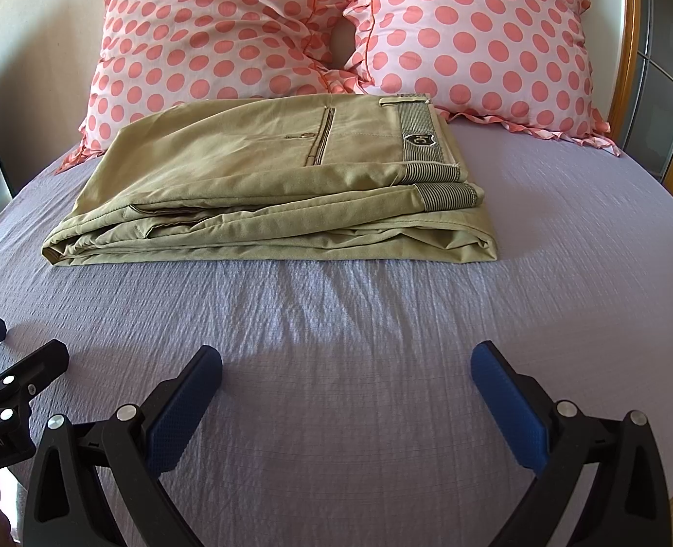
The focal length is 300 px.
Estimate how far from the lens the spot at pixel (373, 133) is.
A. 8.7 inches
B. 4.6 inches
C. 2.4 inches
A.
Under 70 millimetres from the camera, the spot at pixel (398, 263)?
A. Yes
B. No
B.
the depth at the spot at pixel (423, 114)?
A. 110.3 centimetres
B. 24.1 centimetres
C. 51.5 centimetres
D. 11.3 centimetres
B.
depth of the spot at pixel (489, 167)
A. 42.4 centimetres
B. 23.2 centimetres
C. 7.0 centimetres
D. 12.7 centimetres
B.
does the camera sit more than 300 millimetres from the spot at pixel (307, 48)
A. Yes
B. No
A.
